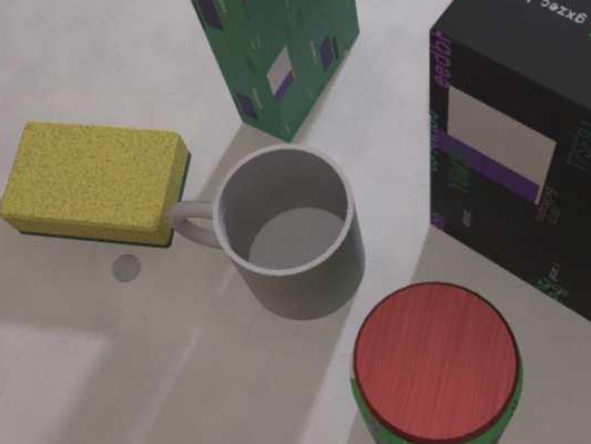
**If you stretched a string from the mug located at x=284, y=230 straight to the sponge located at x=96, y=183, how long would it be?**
~4.8 inches

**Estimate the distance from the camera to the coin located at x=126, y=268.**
~20.8 inches

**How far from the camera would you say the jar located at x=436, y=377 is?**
~14.3 inches

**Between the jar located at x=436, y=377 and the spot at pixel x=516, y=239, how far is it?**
~4.4 inches

